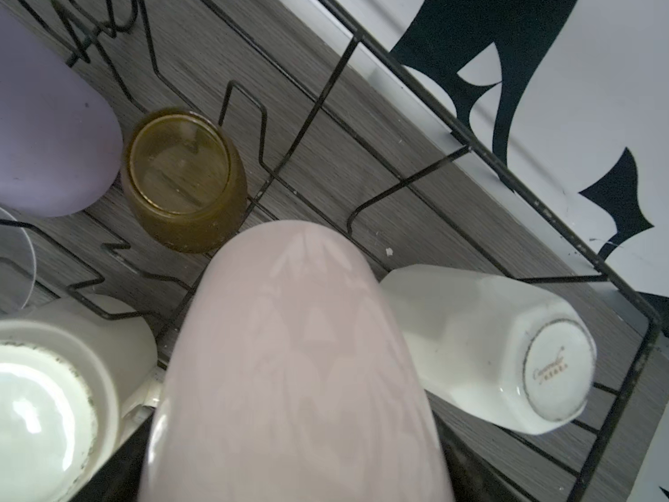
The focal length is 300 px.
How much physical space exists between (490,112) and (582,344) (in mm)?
211

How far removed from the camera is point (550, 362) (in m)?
0.16

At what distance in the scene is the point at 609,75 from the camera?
23.7 centimetres

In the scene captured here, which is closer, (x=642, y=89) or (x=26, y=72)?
(x=26, y=72)

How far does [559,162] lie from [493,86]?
0.314 feet

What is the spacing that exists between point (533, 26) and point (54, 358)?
334mm

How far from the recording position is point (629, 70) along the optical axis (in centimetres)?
22.9

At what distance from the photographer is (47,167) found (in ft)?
0.42

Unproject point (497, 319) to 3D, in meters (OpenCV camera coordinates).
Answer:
(0.078, 0.032, 0.161)

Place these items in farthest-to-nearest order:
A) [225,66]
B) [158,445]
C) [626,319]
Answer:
[626,319]
[225,66]
[158,445]

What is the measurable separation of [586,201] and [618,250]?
0.08m

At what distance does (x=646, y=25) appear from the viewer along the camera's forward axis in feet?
0.68

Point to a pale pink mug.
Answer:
(289, 353)

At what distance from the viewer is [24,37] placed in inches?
4.17

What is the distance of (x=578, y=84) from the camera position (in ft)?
0.82

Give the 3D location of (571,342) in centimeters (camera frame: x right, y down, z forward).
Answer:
(11.2, 4.1, 16.4)

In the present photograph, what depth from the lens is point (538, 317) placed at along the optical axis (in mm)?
158

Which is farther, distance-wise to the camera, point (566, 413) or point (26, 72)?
point (566, 413)

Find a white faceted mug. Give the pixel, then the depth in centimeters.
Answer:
(485, 348), 16.0 centimeters
